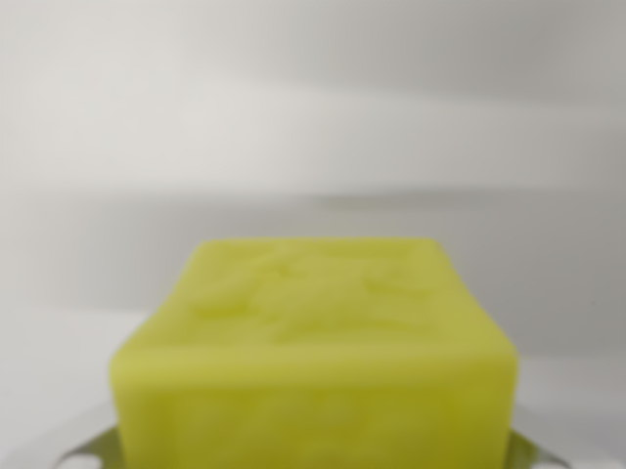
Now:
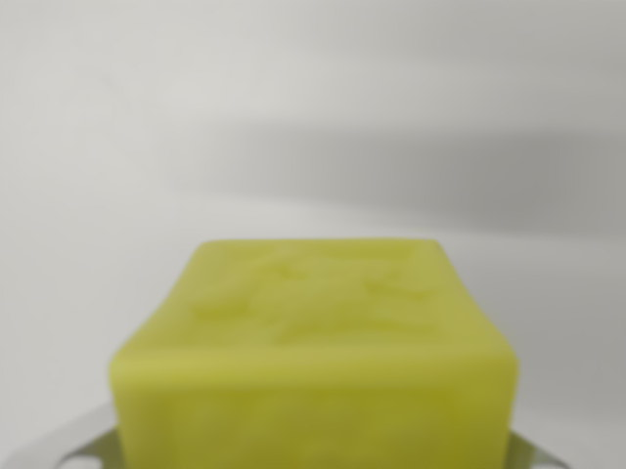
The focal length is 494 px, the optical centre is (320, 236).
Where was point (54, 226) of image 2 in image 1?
out of view
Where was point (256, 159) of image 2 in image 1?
[196, 222]
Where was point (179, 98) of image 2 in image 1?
[44, 108]
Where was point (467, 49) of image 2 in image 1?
[601, 13]
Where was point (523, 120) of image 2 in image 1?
out of view
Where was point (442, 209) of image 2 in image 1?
[540, 311]
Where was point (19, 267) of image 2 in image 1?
out of view
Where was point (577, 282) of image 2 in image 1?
out of view
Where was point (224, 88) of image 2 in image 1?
[129, 89]
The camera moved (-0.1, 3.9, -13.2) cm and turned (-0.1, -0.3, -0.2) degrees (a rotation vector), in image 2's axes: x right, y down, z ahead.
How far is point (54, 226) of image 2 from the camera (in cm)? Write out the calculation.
Same point in image 1: out of view, so can't triangulate
Depth by eye ≈ 29.8 cm
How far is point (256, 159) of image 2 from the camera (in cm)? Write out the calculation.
Same point in image 1: (196, 222)
Lens distortion: small
Corrected for the turn = (196, 222) rotated by (0.1, 0.3, 0.2) degrees = (199, 221)
Shift in y = 221 − 159 = 62 px
Pixels from centre = 221 − 236 = -15 px
Depth = (focal length × move down − pixels from centre × move ahead) / shift = (494 × 3.9 − (-15) × (-13.2)) / 62 = (1926.6 − 198) / 62 = 1728.6 / 62 = 27.9 cm
